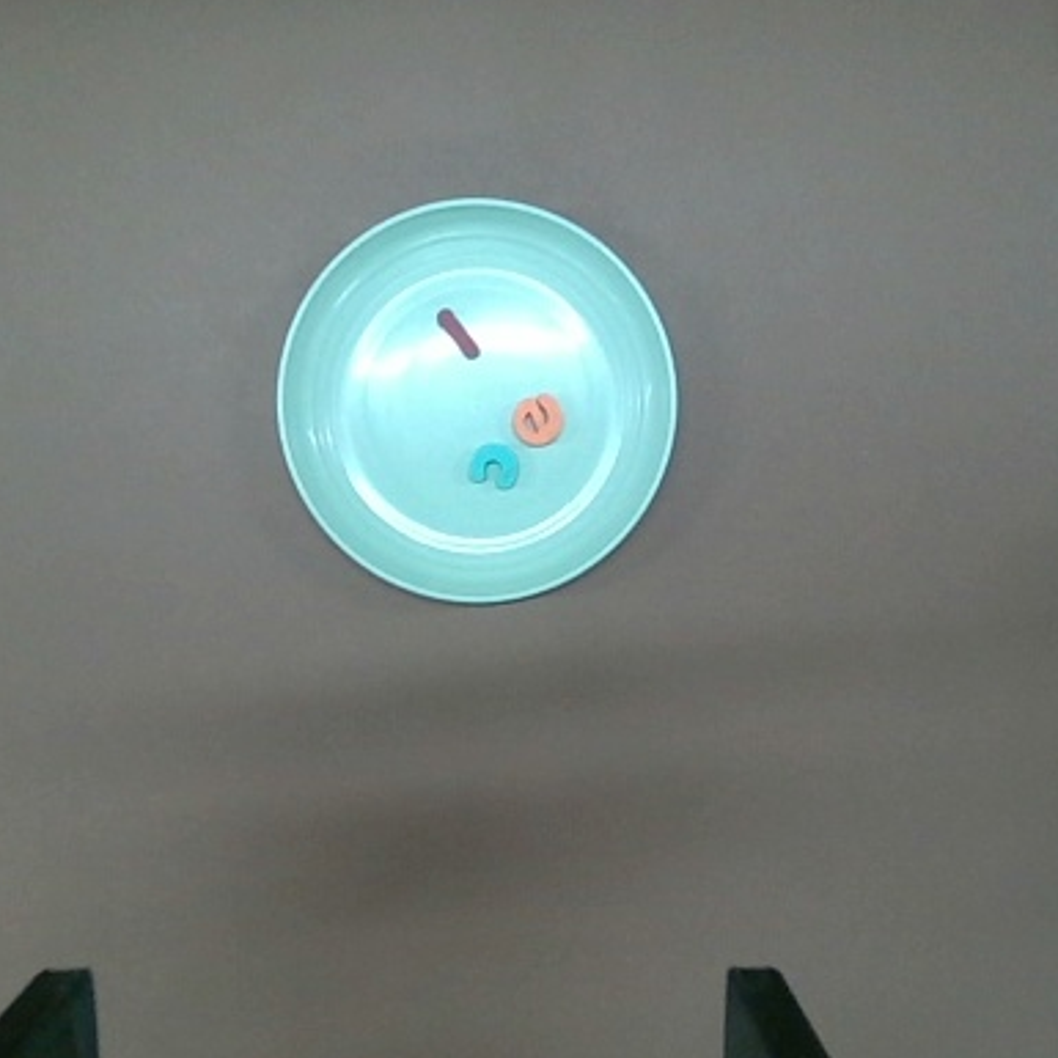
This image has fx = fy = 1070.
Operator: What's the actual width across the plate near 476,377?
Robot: 19.7 cm
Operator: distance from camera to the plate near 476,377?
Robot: 54.3 cm
